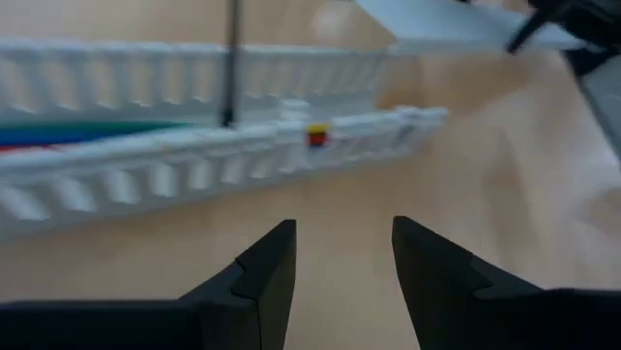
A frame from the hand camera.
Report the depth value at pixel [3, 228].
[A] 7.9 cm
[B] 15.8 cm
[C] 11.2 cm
C

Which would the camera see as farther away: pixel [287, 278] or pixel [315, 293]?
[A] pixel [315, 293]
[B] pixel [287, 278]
A

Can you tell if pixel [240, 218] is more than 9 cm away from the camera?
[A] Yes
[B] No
A

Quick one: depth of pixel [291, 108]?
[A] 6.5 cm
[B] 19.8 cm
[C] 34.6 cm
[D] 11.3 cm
B

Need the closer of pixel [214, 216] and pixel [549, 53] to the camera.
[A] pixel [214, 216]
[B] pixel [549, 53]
A

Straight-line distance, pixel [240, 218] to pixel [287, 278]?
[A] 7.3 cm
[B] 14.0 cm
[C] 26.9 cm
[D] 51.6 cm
A

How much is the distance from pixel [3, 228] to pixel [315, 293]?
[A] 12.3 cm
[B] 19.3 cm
A

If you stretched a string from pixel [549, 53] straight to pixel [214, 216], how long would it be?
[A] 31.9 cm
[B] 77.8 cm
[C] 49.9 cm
C

